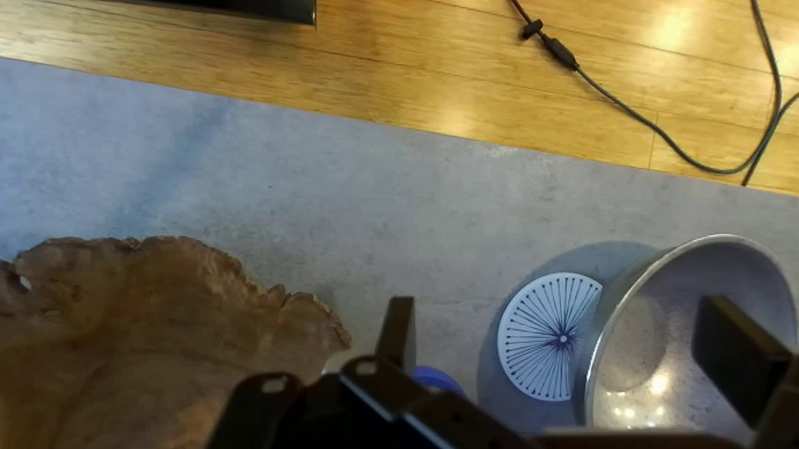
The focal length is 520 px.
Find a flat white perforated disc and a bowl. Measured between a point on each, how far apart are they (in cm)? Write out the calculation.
Flat white perforated disc: at (546, 336), depth ~ 40.6 cm
Bowl: at (681, 320), depth ~ 43.7 cm
Difference across the image ~ 11.9 cm
Depth difference = 43.7 - 40.6 = 3.1 cm
Straight-line distance = sqrt(difference across the image**2 + depth difference**2) = sqrt(11.9**2 + 3.1**2) = 12.3 cm
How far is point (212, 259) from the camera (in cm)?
30.1
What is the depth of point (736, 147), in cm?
132.5
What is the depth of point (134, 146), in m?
0.328
